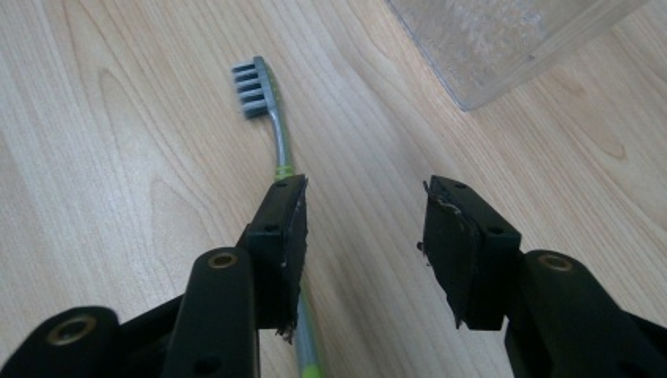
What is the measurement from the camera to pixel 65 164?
14.7 centimetres

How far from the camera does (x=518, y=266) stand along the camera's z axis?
73mm

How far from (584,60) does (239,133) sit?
20.3cm

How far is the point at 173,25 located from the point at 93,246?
11.1cm

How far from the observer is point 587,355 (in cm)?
4.9

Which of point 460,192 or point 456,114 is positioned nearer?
point 460,192

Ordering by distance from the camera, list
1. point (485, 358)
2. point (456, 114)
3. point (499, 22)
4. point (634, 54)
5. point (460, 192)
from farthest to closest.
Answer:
point (634, 54)
point (456, 114)
point (485, 358)
point (499, 22)
point (460, 192)

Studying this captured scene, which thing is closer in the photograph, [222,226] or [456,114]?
[222,226]

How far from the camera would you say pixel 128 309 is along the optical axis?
0.14 m

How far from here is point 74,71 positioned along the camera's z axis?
0.515 ft

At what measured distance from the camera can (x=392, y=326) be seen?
0.496ft

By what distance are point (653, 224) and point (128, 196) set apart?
0.26 meters

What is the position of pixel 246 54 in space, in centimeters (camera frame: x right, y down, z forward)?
(-4.4, -6.7, 17.1)

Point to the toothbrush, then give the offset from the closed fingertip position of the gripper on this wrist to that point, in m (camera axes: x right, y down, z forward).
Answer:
(274, 125), offset (-0.036, -0.036, 0.044)

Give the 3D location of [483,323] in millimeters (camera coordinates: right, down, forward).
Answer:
(34, 31, 77)

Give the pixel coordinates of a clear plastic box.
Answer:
[502, 40]

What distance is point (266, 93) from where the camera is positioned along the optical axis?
155 millimetres

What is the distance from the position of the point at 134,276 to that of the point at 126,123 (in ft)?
0.23

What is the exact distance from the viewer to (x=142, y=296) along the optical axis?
14.0cm
